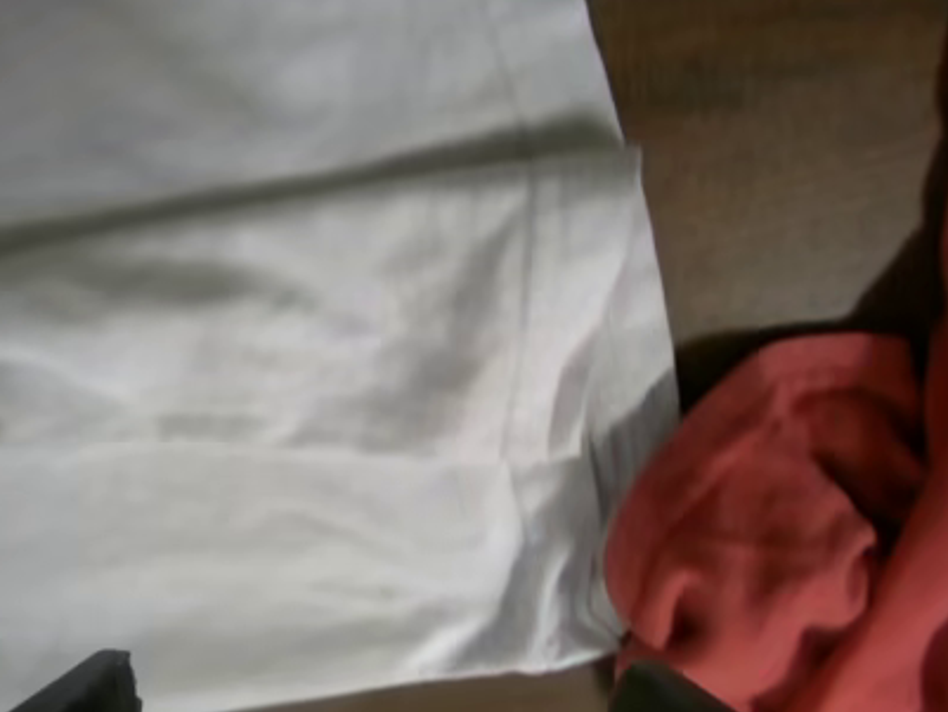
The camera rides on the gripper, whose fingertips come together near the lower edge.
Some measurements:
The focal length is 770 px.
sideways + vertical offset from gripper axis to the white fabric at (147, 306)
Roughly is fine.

Left by 57mm, up by 16mm

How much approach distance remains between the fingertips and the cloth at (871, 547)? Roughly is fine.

76mm

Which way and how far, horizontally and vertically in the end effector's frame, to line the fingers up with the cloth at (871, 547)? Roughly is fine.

Right by 115mm, down by 31mm

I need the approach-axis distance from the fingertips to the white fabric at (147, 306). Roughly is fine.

112mm

